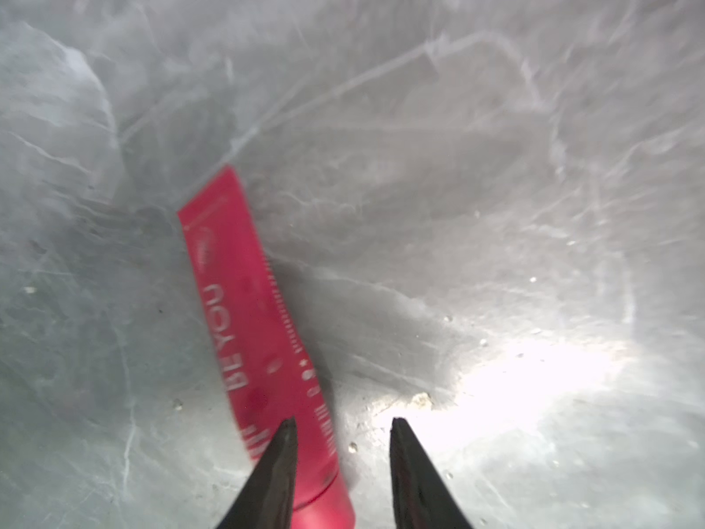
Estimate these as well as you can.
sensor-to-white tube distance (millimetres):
White tube not found.
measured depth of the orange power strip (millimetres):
No orange power strip in view.
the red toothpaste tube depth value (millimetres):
121
